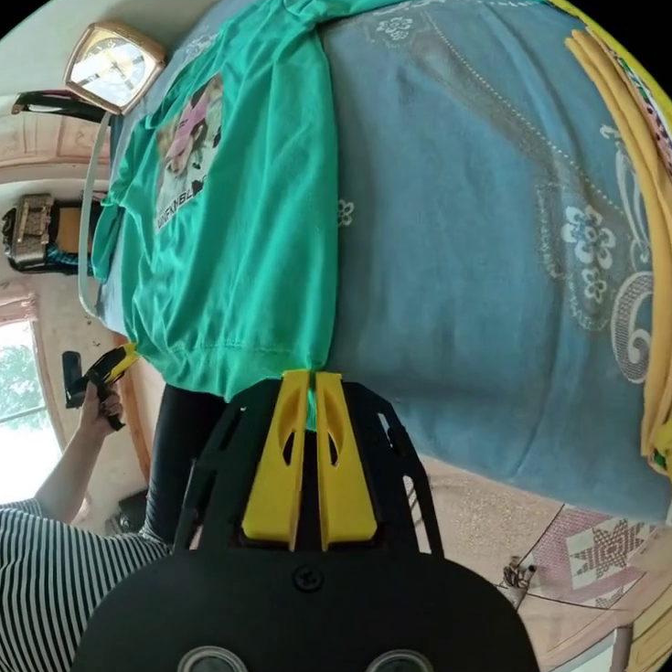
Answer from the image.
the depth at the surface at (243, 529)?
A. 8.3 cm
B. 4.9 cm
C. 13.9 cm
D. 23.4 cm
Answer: B. 4.9 cm
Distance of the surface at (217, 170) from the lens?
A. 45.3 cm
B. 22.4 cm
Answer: B. 22.4 cm
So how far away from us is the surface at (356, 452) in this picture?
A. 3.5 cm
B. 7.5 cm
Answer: B. 7.5 cm
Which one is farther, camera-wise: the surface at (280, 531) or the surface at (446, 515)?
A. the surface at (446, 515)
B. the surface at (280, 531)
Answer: A. the surface at (446, 515)
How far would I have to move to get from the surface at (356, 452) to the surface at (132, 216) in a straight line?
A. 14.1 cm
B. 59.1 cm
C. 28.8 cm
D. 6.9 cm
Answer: B. 59.1 cm
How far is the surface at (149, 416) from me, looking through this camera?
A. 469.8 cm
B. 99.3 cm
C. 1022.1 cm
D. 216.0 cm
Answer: D. 216.0 cm
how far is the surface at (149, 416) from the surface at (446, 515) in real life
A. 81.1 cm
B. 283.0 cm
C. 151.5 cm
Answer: B. 283.0 cm
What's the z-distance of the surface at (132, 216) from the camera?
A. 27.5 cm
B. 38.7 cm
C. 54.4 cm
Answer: B. 38.7 cm
